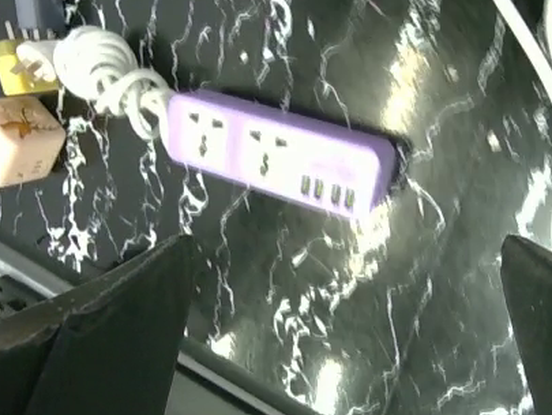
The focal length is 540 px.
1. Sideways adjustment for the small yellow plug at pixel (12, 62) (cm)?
28.3 centimeters to the left.
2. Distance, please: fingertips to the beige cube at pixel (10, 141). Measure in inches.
About 16.3 inches.
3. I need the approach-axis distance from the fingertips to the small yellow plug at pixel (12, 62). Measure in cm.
About 28.1 centimeters.
